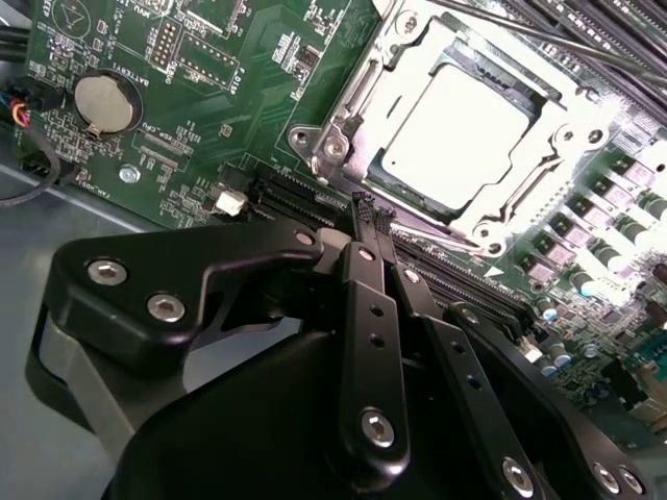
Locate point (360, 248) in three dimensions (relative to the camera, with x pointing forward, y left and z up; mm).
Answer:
(125, -9, 0)

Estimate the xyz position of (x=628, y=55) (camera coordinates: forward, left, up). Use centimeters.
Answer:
(13.7, -10.0, 6.4)

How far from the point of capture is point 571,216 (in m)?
0.169

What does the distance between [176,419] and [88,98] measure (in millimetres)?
129

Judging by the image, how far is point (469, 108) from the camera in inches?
5.54

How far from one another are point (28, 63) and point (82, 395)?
5.18 inches

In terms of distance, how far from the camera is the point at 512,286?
0.188 meters

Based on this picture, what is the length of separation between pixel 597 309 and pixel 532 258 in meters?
0.050

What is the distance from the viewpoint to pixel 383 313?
9.5cm

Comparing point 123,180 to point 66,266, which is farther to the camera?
point 123,180

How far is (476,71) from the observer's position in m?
0.139

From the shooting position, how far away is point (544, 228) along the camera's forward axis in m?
0.172

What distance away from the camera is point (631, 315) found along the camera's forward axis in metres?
0.196

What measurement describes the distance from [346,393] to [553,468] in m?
0.052

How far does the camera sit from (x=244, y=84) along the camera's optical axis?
0.145 meters

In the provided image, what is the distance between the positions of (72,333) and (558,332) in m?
0.206

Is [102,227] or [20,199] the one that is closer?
[20,199]

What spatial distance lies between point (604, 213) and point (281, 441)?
6.26 inches

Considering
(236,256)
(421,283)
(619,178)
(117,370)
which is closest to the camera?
(117,370)

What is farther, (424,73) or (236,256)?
(424,73)

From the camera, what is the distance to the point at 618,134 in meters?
0.152

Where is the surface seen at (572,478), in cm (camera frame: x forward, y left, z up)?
(7.9, -4.7, -4.5)

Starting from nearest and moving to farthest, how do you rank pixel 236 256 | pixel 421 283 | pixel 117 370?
pixel 117 370
pixel 236 256
pixel 421 283
